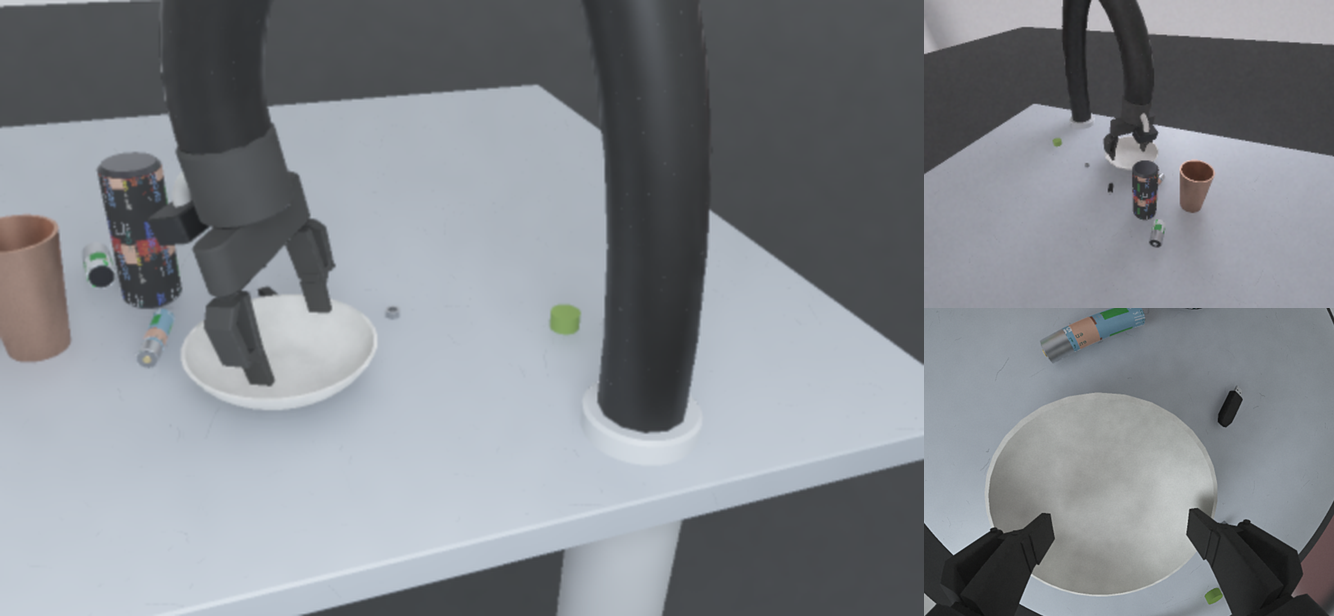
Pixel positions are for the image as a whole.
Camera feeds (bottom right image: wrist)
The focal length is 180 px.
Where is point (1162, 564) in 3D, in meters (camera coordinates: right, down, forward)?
(0.029, 0.084, 0.128)

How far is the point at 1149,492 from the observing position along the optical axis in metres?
0.129

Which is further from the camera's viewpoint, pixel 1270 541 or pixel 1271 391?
pixel 1271 391

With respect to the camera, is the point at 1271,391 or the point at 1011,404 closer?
the point at 1011,404

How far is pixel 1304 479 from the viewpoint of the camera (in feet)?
0.587

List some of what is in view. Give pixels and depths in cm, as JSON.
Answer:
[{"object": "battery", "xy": [1092, 330], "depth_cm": 8.0}, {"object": "cap", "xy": [1214, 595], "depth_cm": 19.3}, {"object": "plug", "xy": [1230, 407], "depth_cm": 11.6}, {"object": "bowl", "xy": [1103, 490], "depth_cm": 12.2}]

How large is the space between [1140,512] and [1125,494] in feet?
0.069

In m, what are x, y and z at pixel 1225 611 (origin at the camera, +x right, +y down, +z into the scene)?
(0.245, 0.359, 0.272)

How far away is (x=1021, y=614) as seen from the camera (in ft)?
3.418

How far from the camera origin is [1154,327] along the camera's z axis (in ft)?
0.325

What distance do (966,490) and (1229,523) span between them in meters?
0.261

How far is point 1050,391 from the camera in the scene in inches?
3.98

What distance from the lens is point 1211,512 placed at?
10.8 cm

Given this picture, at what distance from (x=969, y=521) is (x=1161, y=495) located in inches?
7.28

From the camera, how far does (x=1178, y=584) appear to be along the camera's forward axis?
0.181 m

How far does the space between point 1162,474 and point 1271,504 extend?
17.4cm

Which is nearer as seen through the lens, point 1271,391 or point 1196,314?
point 1196,314

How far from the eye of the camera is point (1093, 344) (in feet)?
0.318
